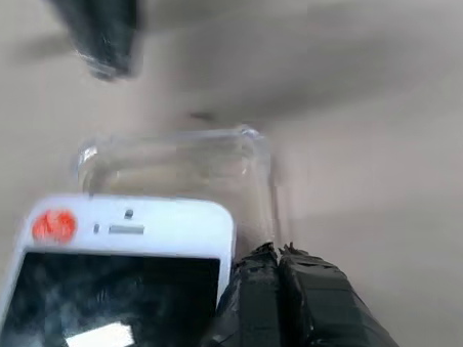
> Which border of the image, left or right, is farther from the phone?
right
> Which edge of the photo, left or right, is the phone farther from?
right
